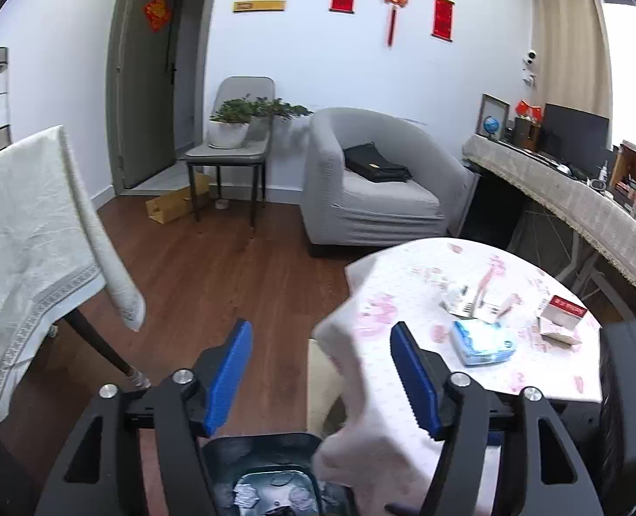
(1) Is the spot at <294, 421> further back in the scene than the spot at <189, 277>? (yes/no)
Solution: no
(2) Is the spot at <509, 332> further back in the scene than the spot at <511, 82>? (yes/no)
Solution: no
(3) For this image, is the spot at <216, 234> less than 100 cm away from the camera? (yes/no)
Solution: no
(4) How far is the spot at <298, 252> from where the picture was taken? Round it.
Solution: 131 cm, roughly.
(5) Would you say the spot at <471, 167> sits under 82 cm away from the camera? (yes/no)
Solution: no
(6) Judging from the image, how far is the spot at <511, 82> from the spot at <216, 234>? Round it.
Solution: That's roughly 217 cm.
